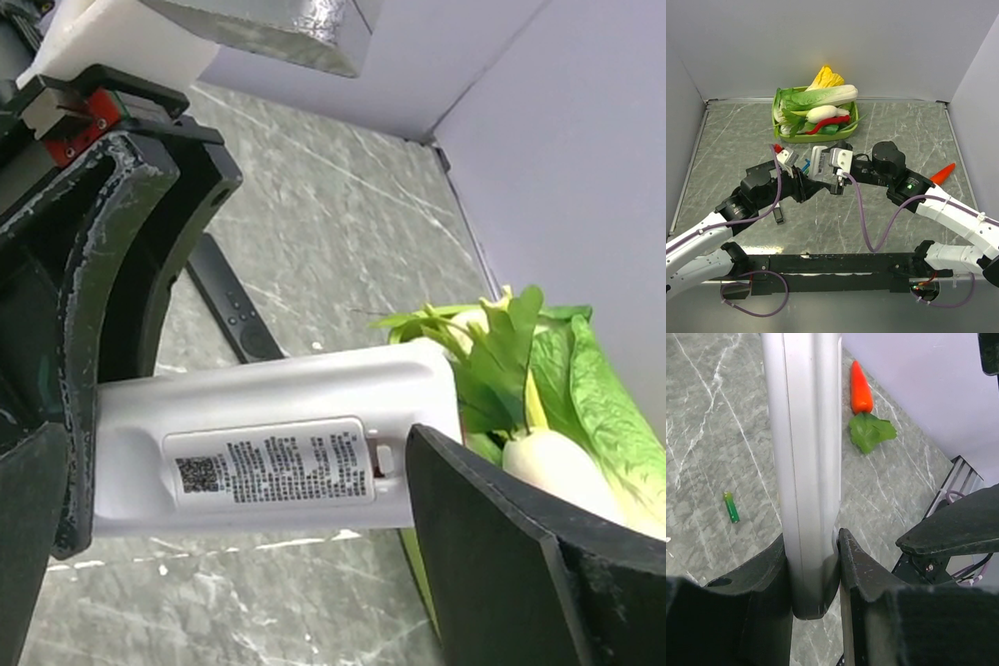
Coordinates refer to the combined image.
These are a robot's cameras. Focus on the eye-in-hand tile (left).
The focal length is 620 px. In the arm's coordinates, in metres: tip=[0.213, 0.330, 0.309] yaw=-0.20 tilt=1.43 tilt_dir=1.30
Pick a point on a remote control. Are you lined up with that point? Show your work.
Remote control: at (275, 455)
Going straight down, the gripper lands at: (198, 473)
Gap right in the image ≈ 0.015 m
Gap up in the image ≈ 0.002 m
Image right, in the arm's axes = (cos(yaw), sin(yaw)) = (cos(-0.20), sin(-0.20)) = (0.980, -0.199)
Image up, in the arm's axes = (-sin(yaw), cos(yaw)) = (0.199, 0.980)
Move = gap right × image right + gap up × image up = 0.015 × (0.980, -0.199) + 0.002 × (0.199, 0.980) = (0.015, -0.001) m
Goal = tip + move = (0.213, 0.330) + (0.015, -0.001) = (0.228, 0.329) m
Distance to move = √(0.015² + (-0.001)²) = 0.015 m
Lined up (within 0.02 m)? 0.015 < 0.02, so yes
